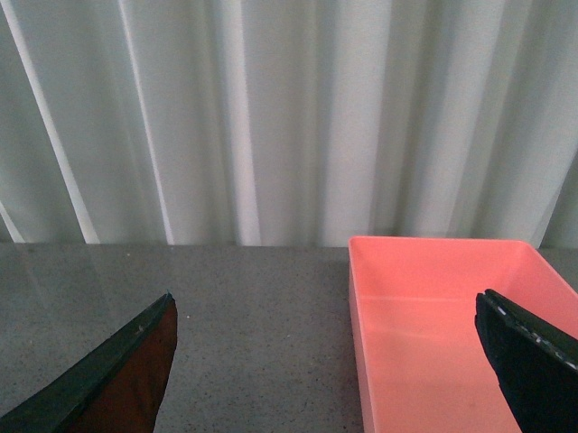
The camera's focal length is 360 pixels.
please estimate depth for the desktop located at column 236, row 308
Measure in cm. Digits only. 52.8
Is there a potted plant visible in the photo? No, there is no potted plant visible in the photo.
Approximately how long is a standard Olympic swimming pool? A standard Olympic swimming pool is 50 metres long.
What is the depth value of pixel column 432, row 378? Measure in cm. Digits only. 41.6
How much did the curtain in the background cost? The photo does not show what the curtain cost, so I cannot tell.
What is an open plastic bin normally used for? Holding and storing items
